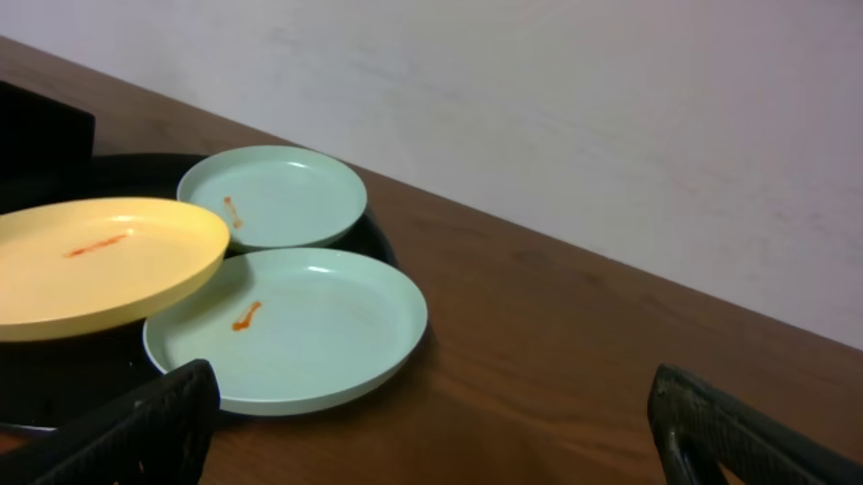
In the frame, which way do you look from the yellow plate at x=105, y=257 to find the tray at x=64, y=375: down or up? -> Down
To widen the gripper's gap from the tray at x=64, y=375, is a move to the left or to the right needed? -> Right
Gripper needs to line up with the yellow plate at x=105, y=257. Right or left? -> Left
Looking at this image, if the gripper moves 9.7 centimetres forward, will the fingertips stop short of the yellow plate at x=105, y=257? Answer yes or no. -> Yes
